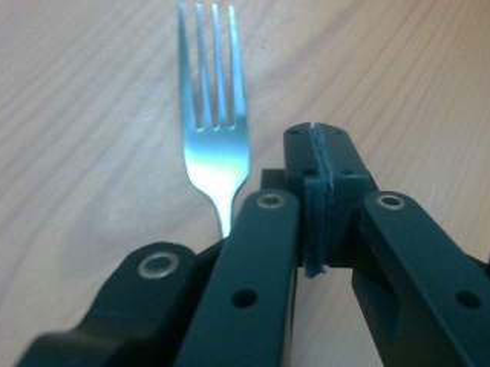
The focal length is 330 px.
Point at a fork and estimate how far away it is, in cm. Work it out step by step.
Location: (216, 133)
Edges: (182, 123), (245, 118)
Apparent span = √((245 - 182)² + (123 - 118)²) = 63 px
True span ≈ 2.3 cm
Distance = focal length · true span / apparent span = 330 · 2.3 / 63 = 12.0 cm
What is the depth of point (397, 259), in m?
0.062
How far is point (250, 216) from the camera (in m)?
0.073
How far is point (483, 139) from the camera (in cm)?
15.5
